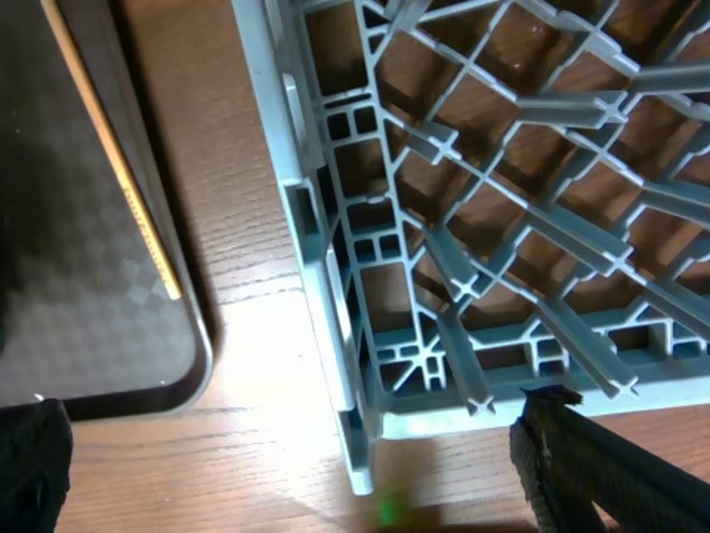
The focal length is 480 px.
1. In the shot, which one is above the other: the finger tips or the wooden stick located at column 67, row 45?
The wooden stick located at column 67, row 45.
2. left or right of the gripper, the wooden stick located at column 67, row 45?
Left.
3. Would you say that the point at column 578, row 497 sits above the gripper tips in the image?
No.
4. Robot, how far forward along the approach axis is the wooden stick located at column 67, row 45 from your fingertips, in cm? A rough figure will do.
21 centimeters.
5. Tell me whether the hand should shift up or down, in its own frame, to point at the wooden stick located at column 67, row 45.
Up.
